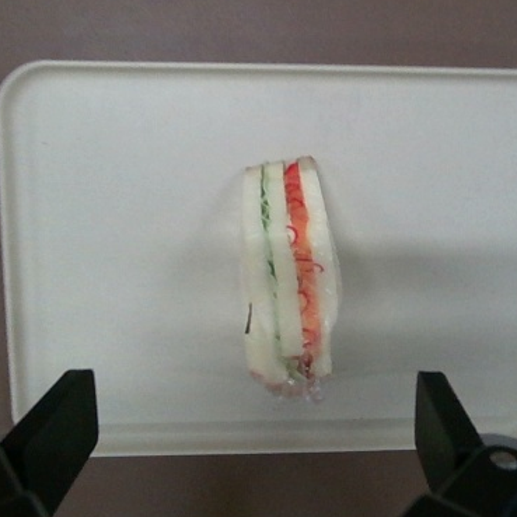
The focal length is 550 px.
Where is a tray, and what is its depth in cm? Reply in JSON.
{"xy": [444, 163], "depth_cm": 37.0}
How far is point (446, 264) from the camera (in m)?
0.378
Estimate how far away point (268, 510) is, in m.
0.393
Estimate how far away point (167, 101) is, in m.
0.354
